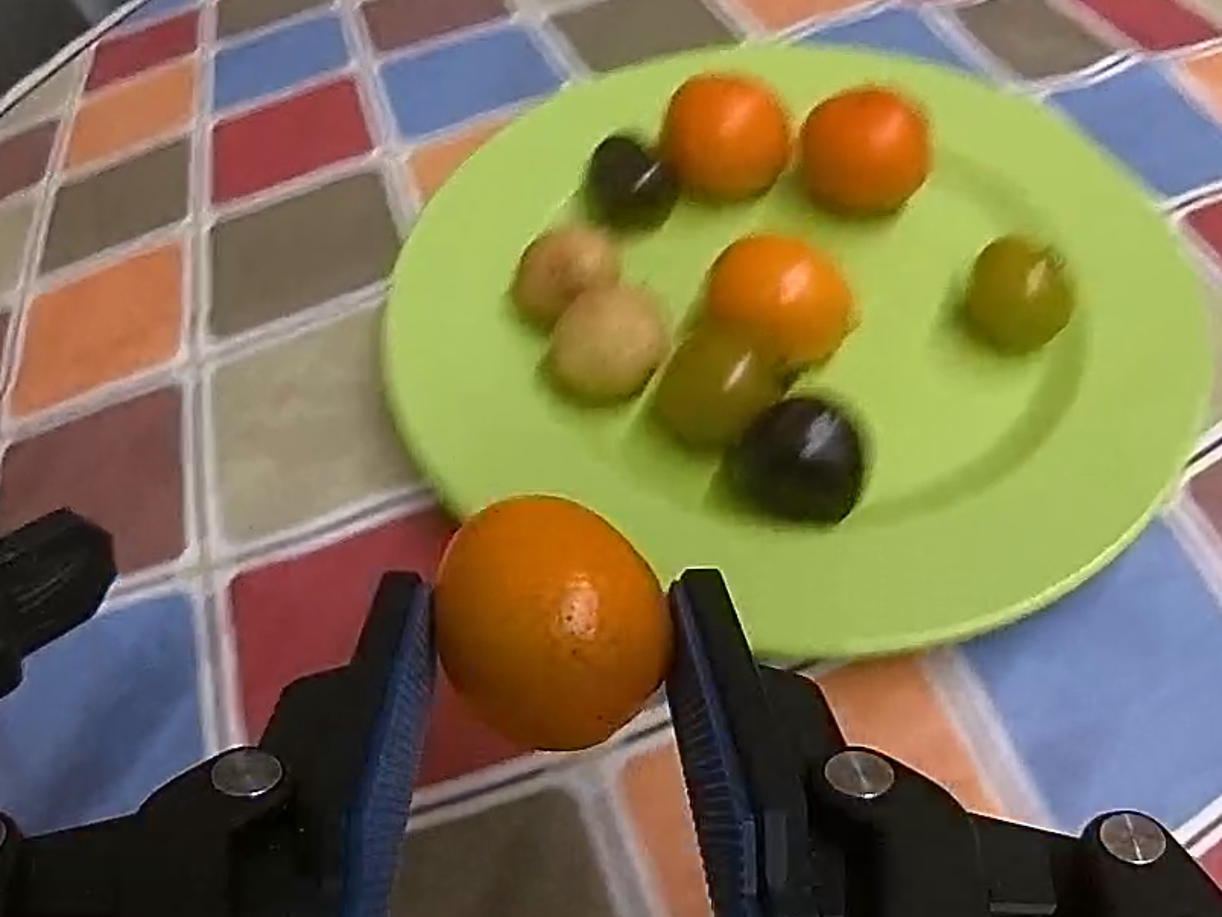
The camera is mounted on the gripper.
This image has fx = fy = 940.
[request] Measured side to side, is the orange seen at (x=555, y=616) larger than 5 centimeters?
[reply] Nope
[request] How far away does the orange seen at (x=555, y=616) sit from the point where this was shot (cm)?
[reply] About 11 centimeters
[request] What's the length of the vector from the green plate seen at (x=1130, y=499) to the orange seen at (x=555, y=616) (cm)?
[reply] About 14 centimeters
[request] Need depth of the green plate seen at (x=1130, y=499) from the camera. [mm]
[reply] About 173 millimeters
